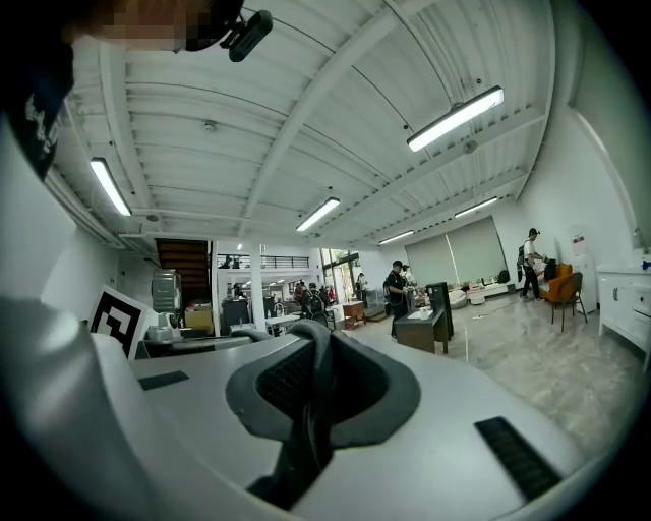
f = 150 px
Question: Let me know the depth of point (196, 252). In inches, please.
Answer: 131.6in

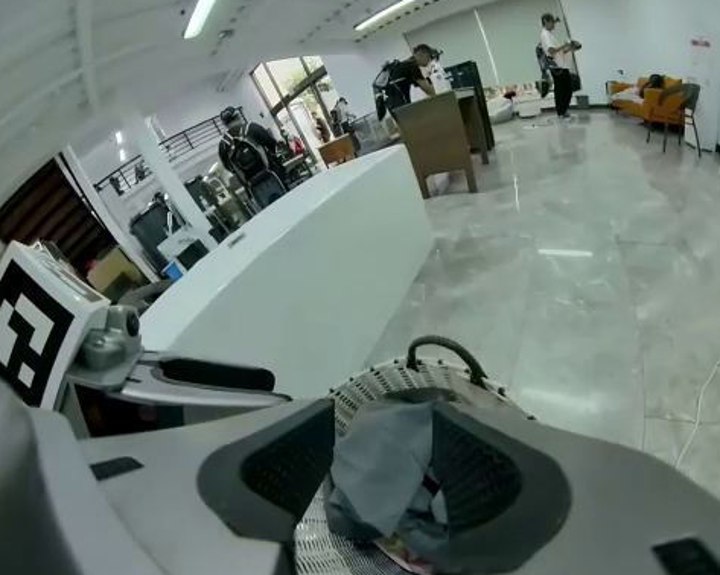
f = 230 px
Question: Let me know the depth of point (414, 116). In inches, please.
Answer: 54.5in

